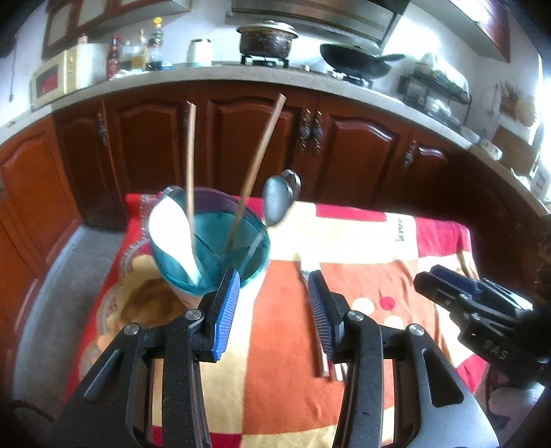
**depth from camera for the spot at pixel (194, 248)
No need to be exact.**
23 centimetres

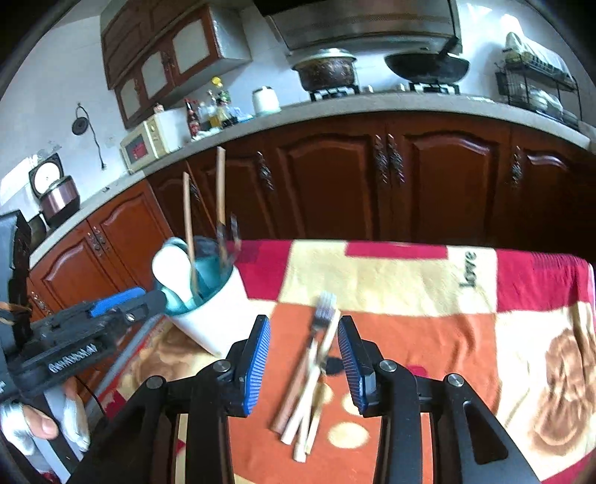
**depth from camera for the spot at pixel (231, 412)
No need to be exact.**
7 centimetres

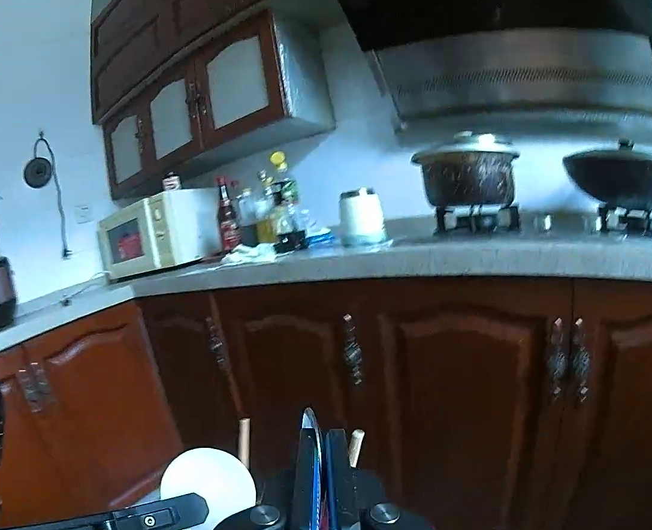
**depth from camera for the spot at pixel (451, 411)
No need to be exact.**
65 centimetres

